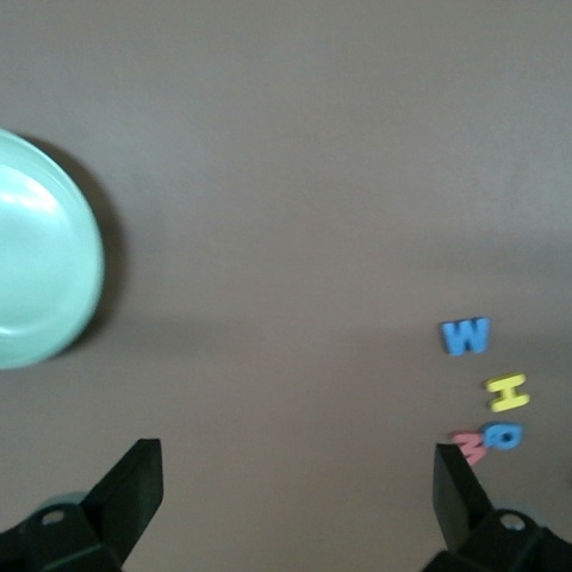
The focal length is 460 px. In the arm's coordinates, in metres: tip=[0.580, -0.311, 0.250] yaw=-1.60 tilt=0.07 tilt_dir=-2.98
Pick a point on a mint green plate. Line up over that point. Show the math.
Mint green plate: pixel (23, 259)
Where the gripper would land: (312, 316)
Gap right in the image ~ -0.248 m
Gap up in the image ~ 0.057 m
Image right, in the arm's axes = (cos(yaw), sin(yaw)) = (cos(-1.60), sin(-1.60)) = (-0.029, -1.000)
Image up, in the arm's axes = (-sin(yaw), cos(yaw)) = (1.000, -0.029)
Move = gap right * image right + gap up * image up = -0.248 * (-0.029, -1.000) + 0.057 * (1.000, -0.029) = (0.064, 0.246) m
New position = tip + move = (0.580, -0.311) + (0.064, 0.246) = (0.644, -0.065) m
Length of the move = sqrt(0.064**2 + 0.246**2) = 0.254 m
Lined up before moving (within 0.02 m)? 0.254 >= 0.02, so no
